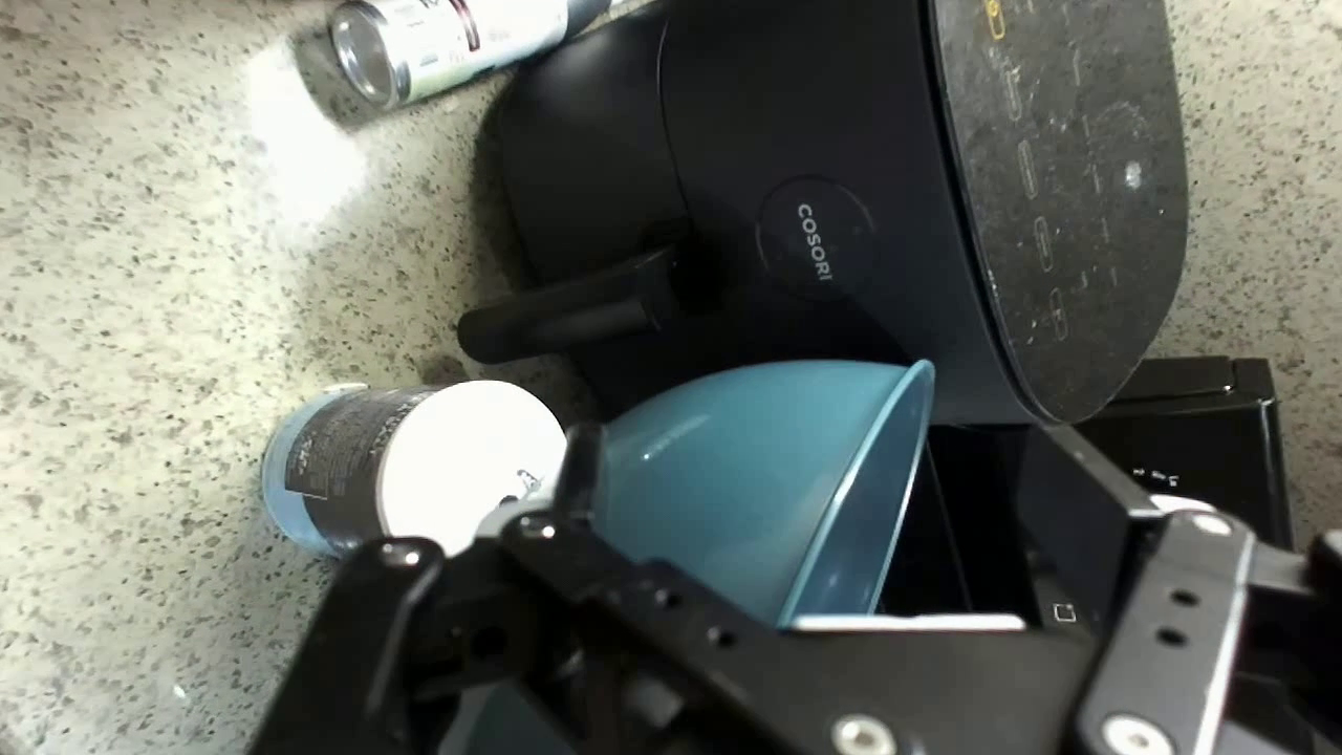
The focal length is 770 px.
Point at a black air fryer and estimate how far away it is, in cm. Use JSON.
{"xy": [841, 179], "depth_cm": 31.4}
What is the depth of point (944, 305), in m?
0.31
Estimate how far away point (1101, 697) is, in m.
0.07
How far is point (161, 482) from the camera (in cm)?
34.9
